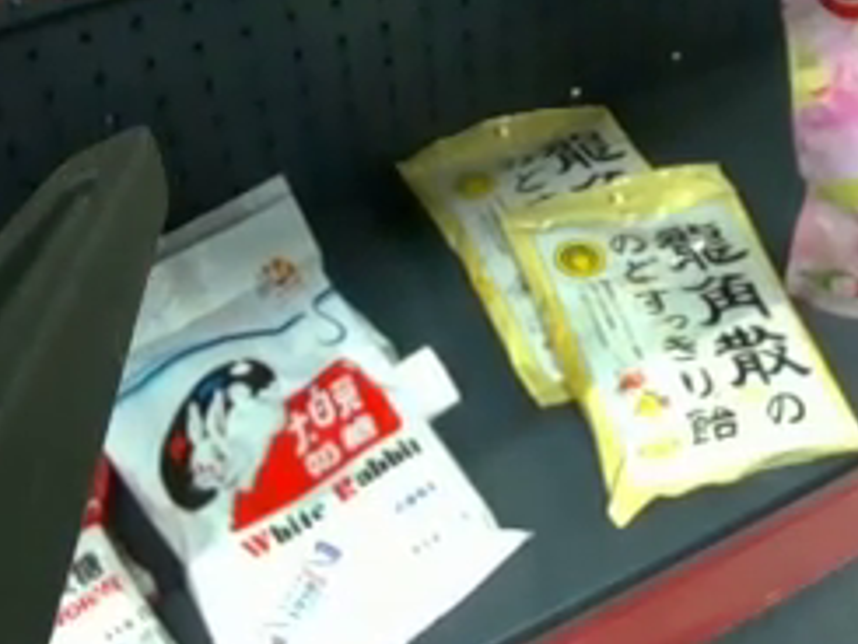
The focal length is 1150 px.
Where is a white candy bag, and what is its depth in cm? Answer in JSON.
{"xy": [313, 505], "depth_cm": 49.6}
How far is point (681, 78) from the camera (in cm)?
73.4
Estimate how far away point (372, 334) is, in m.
0.560
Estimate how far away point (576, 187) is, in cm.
64.5
